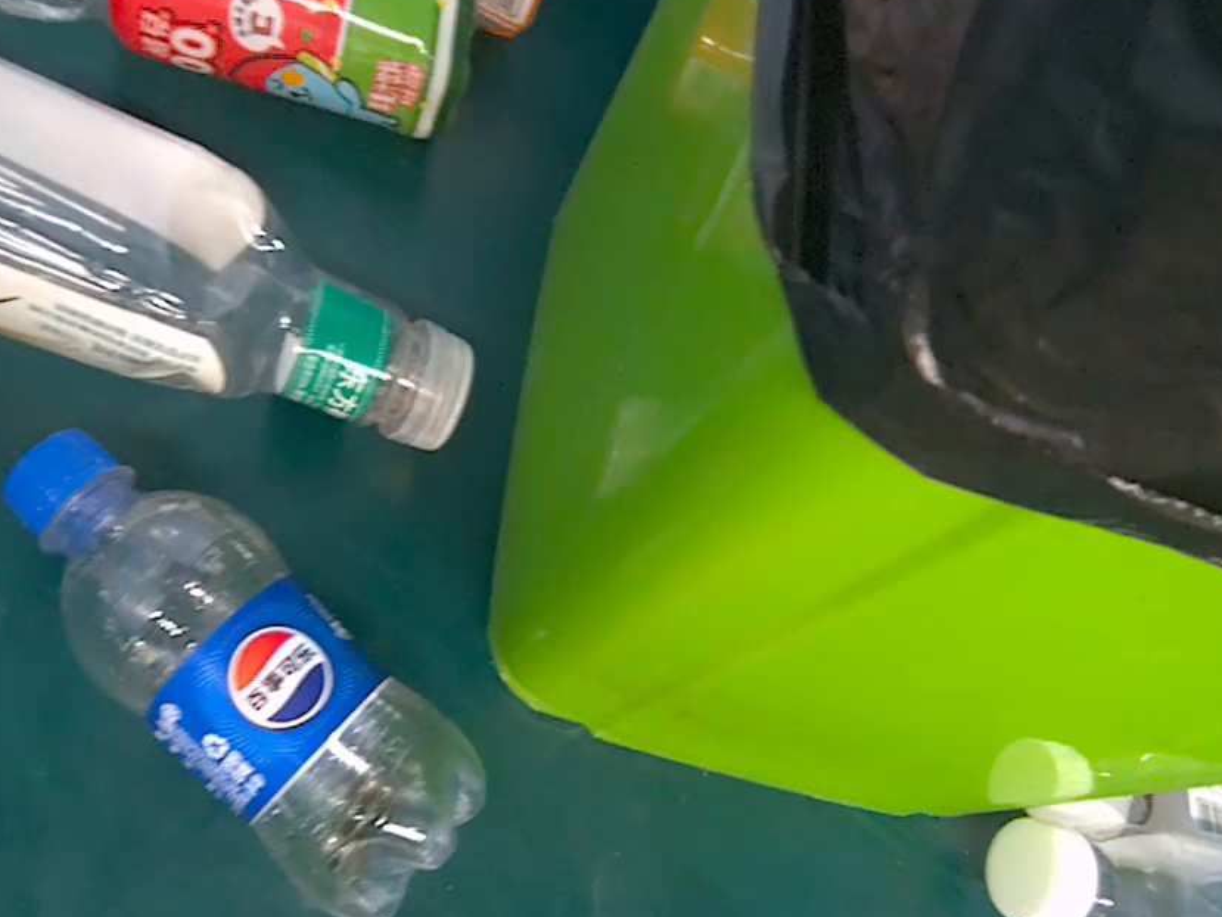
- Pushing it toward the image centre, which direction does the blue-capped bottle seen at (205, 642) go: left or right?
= right
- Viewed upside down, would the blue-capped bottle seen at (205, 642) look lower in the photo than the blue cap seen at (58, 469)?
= no
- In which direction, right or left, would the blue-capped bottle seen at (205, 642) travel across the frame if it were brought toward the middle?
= right
